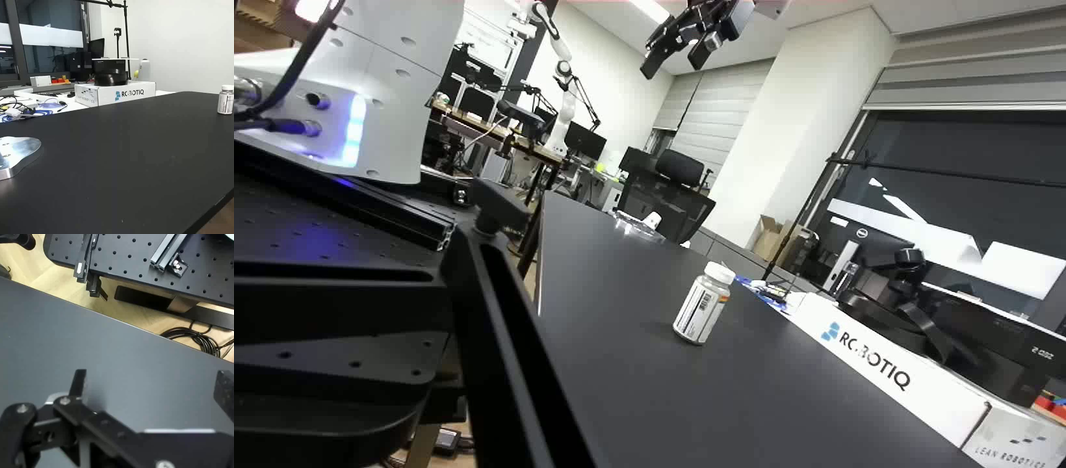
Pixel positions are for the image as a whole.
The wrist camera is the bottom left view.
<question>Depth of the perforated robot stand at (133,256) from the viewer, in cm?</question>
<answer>46.4 cm.</answer>
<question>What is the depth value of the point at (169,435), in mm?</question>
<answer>96 mm.</answer>
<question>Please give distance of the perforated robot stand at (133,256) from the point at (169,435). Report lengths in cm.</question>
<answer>42.7 cm.</answer>
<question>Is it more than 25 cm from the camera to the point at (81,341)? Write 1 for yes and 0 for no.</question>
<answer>1</answer>
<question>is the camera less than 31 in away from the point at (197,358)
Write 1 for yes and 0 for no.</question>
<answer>1</answer>
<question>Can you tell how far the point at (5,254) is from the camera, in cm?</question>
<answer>140.0 cm.</answer>
